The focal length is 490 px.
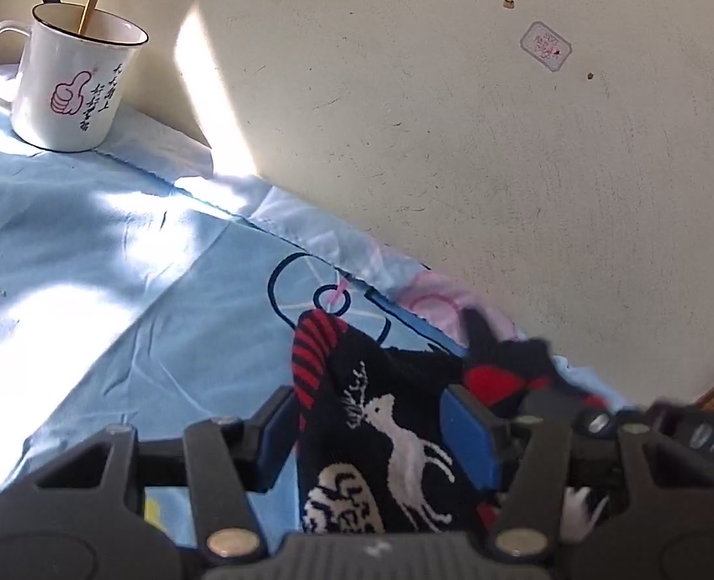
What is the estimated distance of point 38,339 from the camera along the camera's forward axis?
17.2 cm

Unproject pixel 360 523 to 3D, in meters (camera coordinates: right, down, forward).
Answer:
(0.001, 0.087, 0.167)

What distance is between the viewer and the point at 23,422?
5.66 inches

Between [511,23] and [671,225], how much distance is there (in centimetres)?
20.8

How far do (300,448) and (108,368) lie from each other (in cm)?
8.7

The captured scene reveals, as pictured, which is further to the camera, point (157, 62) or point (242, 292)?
point (157, 62)

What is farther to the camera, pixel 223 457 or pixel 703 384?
pixel 703 384

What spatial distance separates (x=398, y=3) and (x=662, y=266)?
0.299m

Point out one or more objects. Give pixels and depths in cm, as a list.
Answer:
- light blue sheet (6, 280): 18.0 cm
- white mug (68, 84): 24.8 cm
- small dark knit garment (398, 423): 23.2 cm

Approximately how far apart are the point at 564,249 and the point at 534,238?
2.8cm

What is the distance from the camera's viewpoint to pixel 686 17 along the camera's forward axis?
0.825 ft

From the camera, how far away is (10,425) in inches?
5.51

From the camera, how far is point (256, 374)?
229mm

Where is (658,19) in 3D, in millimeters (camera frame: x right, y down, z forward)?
(214, -193, 258)

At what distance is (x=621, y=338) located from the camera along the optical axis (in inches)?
15.68

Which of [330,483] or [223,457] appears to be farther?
[330,483]

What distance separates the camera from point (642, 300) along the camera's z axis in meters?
0.376

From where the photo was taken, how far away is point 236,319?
0.251 m
